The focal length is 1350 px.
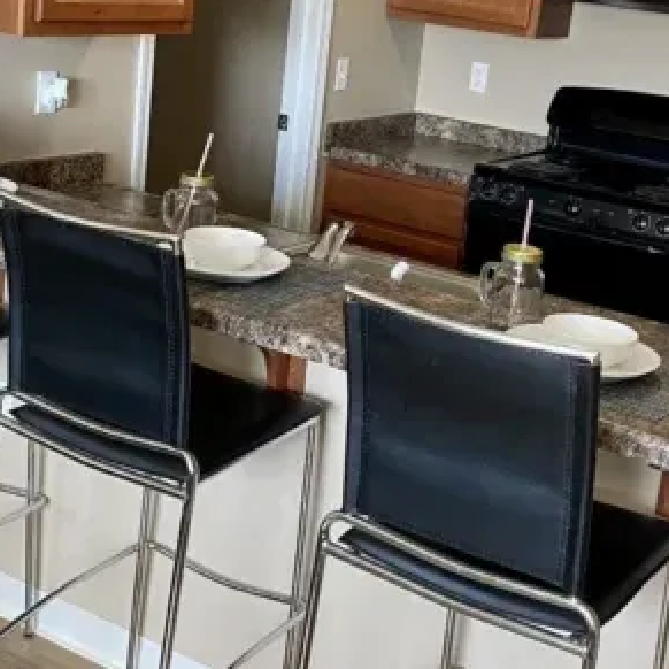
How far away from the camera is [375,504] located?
1995mm

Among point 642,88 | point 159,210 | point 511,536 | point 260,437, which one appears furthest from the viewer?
point 642,88

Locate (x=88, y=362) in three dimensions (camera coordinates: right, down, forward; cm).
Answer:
(-40, 4, 223)

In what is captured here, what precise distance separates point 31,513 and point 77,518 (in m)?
0.11

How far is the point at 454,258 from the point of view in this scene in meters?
4.35

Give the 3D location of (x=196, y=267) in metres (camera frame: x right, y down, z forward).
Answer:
(-0.25, -0.12, 2.43)

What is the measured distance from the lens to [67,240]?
6.99 ft

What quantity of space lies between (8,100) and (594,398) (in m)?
2.09

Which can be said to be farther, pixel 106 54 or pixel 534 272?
pixel 106 54

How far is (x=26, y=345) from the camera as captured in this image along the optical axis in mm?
2295

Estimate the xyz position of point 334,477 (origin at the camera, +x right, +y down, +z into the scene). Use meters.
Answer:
(0.00, 0.26, 2.52)

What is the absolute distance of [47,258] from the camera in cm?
218

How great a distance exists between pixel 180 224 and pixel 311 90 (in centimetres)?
175

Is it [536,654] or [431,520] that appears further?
[536,654]

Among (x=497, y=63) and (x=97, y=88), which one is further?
(x=497, y=63)

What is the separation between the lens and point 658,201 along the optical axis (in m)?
3.95

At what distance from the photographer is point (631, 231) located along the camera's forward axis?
396cm

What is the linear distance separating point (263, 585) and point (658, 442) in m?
1.00

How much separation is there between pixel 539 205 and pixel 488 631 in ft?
6.33

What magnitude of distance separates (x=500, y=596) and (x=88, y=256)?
81 centimetres

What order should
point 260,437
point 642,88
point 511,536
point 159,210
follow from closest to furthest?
point 511,536, point 260,437, point 159,210, point 642,88

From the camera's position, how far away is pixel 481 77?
189 inches

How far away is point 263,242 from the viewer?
2.61 metres
